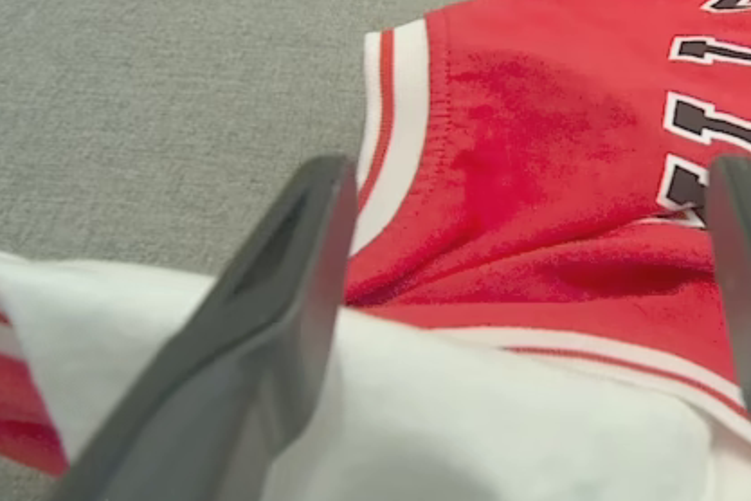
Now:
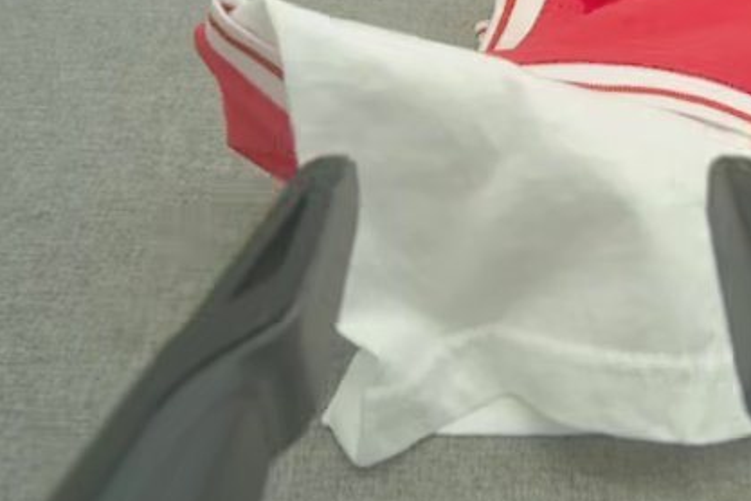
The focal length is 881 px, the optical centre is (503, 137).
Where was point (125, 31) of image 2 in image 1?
out of view
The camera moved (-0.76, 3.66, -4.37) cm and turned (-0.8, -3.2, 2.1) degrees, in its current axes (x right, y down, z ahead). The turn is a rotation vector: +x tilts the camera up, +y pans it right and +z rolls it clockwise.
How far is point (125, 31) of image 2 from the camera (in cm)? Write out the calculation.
Same point in image 1: out of view, so can't triangulate
Estimated depth ≈ 31.2 cm
